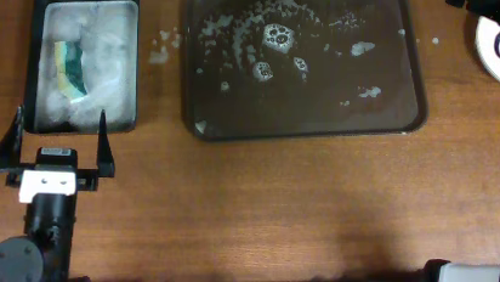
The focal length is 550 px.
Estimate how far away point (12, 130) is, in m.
0.675
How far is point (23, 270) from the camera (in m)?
0.565
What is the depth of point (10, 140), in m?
0.667
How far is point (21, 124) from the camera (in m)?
0.702
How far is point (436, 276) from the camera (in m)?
0.694
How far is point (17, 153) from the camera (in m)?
0.704
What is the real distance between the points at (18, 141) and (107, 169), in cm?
12.1
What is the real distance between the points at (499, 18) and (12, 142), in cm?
60.5
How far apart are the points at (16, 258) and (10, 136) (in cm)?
15.8
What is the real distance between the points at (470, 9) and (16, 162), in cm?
59.3
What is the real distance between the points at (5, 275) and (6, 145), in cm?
15.8
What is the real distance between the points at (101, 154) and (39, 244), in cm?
13.4
